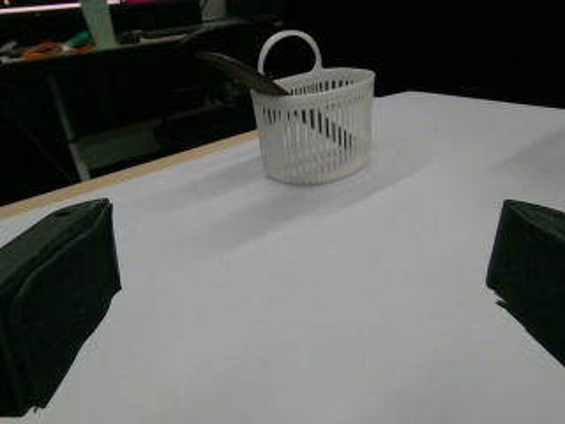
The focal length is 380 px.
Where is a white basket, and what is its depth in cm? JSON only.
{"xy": [315, 121], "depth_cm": 36.2}
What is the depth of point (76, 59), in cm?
101.9
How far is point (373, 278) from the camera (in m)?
0.27
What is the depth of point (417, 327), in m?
0.22
